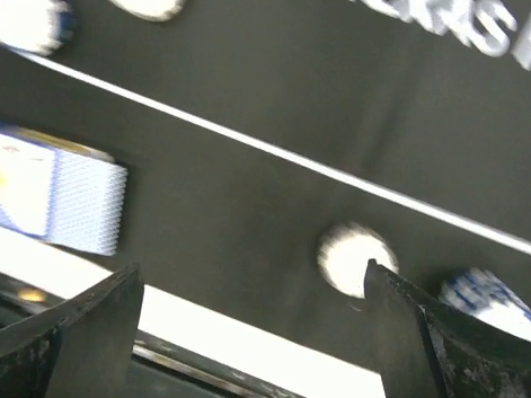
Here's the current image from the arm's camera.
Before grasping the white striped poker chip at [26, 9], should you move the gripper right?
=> no
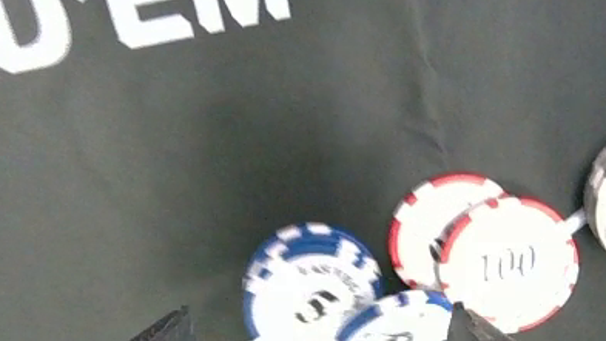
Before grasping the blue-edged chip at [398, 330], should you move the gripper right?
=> yes
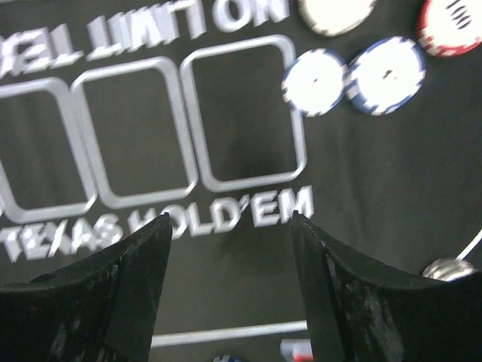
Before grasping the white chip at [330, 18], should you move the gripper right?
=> yes
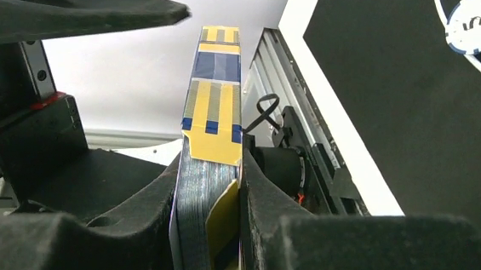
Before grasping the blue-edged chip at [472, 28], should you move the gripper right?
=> yes
